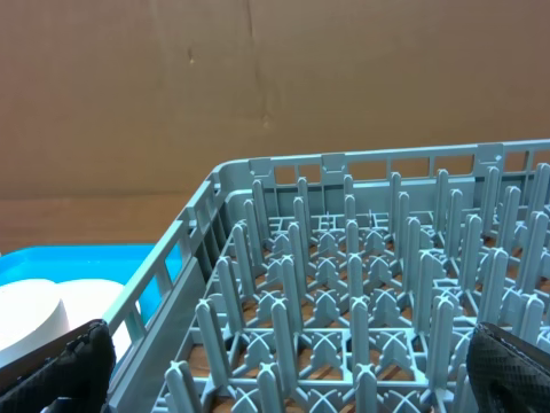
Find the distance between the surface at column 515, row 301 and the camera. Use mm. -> Approximately 304 millimeters.
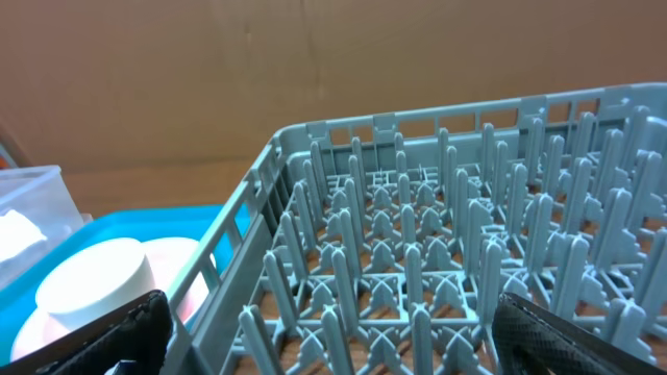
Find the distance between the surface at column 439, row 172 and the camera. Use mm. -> Approximately 459 millimeters.
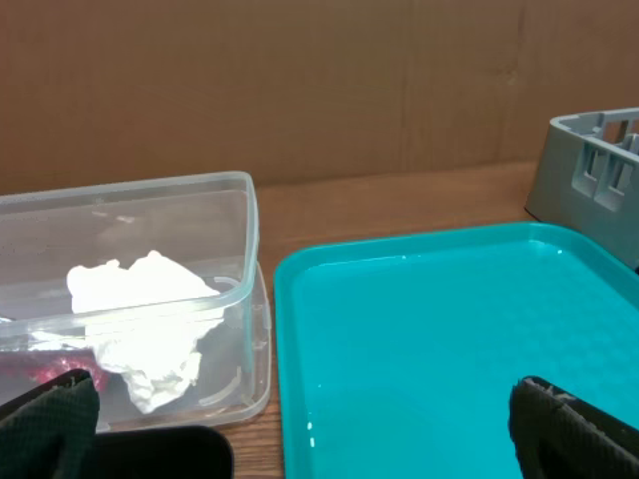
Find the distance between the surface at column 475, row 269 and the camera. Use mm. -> Approximately 412 millimeters.
